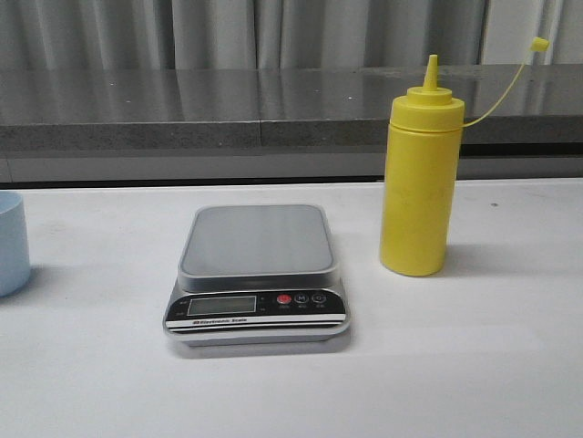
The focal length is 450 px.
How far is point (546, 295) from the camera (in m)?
0.400
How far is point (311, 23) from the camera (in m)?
1.200
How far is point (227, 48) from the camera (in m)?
1.196
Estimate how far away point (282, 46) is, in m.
1.182
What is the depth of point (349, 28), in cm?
120.0
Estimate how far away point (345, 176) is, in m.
0.675
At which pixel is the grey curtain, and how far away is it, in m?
(35, 35), 1.267 m
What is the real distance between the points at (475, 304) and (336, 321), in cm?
13.6
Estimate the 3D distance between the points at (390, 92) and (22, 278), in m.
1.121
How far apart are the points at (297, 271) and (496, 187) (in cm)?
39.2
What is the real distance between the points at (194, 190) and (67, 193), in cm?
18.0
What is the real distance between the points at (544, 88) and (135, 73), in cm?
112.9
